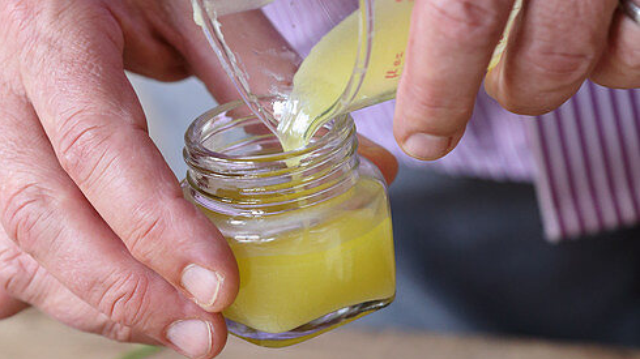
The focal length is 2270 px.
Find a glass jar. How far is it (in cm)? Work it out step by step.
Pixel: (291, 223)
Edge pixels: (222, 106), (349, 321)
Apparent size = √((349 − 222)² + (321 − 106)²) = 250 px
Physical size ≈ 5.9 cm
Distance from the camera = focal length × physical size ÷ apparent size = 2270 × 5.9 ÷ 250 = 53.6 cm
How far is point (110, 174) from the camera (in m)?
0.524
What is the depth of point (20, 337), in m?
0.712
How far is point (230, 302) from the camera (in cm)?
52.3
